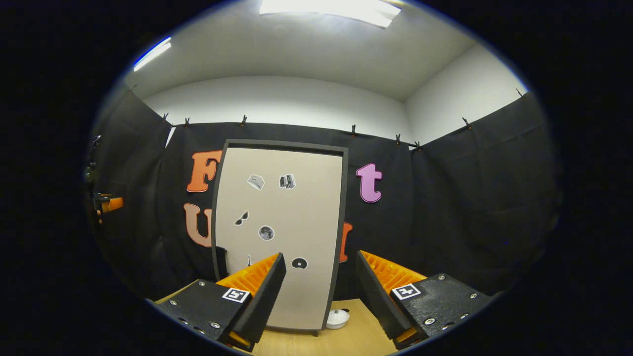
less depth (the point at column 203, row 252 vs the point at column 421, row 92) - The point at column 203, row 252.
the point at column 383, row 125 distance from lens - 184 cm.
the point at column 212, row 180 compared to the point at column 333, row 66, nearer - The point at column 212, row 180.
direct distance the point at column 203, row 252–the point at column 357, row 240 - 123 cm.
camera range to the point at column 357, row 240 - 109 cm.
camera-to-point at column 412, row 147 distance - 126 cm.
